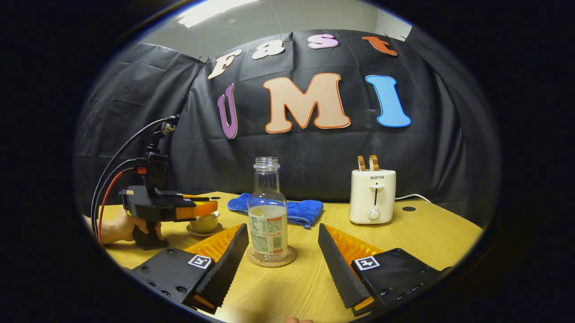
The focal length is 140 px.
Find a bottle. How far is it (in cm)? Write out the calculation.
Position in the image: (266, 202)
Edges: (248, 210), (286, 209)
Size in pixels = √((286 − 248)² + (210 − 209)²) = 38 px
Real size ≈ 6.1 cm
Depth = focal length × real size ÷ size in pixels = 140 × 6.1 ÷ 38 = 22.5 cm
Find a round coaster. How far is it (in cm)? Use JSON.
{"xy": [286, 260], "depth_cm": 22.9}
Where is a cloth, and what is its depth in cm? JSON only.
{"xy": [304, 211], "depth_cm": 45.1}
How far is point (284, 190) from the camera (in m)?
0.698
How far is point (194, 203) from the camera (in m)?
0.267
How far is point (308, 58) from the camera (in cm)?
59.0
